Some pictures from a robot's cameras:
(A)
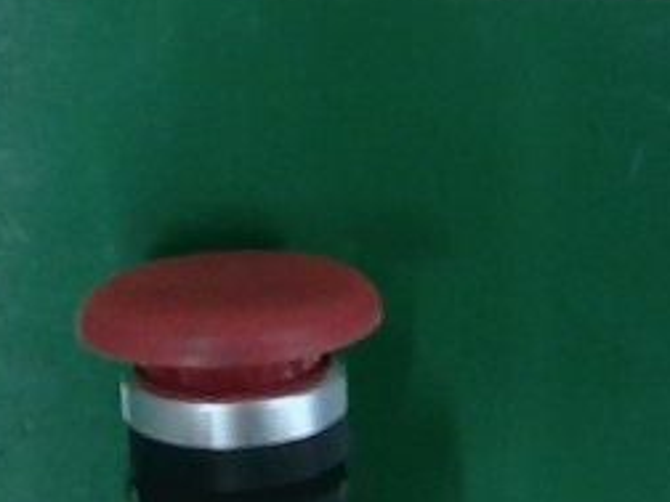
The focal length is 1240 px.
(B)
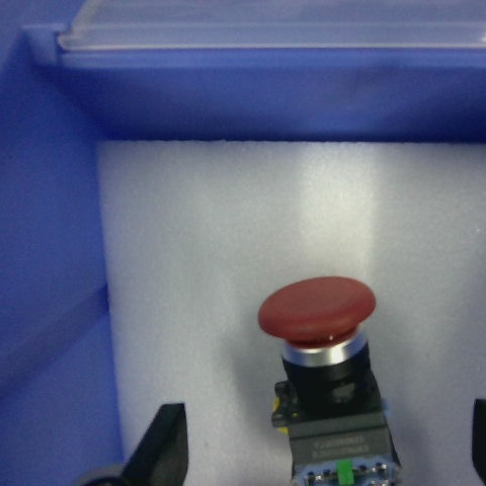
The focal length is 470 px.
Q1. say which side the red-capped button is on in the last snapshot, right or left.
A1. right

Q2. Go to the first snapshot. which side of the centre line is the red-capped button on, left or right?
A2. left

